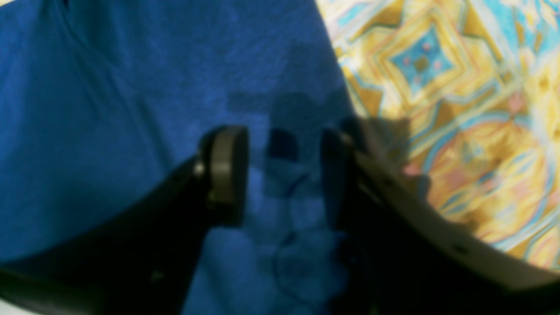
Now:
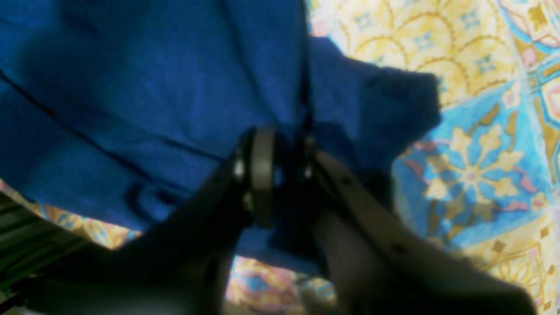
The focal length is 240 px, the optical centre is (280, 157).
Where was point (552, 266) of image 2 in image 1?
out of view
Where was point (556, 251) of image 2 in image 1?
out of view
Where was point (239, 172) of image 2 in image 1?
on the gripper
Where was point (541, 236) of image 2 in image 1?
out of view
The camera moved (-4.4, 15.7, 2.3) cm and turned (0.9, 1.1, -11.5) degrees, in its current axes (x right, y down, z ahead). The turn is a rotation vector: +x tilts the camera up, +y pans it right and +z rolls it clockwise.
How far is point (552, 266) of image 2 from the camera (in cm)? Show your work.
In image 1: out of view, so can't triangulate
Depth by eye ≈ 16.1 cm
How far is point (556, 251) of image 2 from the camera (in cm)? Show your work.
In image 1: out of view, so can't triangulate
Depth by eye ≈ 16.0 cm
